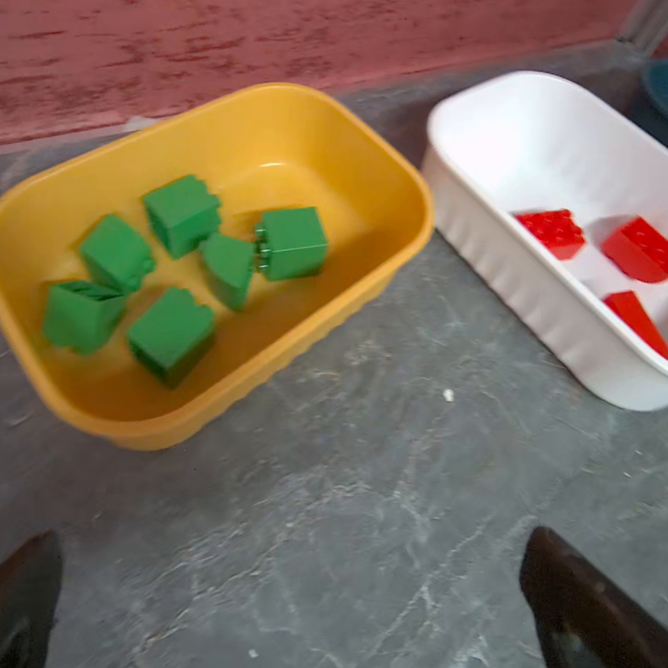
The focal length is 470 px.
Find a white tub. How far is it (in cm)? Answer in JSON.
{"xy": [534, 146], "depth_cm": 41.2}
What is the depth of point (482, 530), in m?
0.257
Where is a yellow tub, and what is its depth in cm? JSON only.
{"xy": [279, 149], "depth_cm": 36.6}
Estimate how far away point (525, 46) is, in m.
0.549
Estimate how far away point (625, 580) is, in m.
0.252
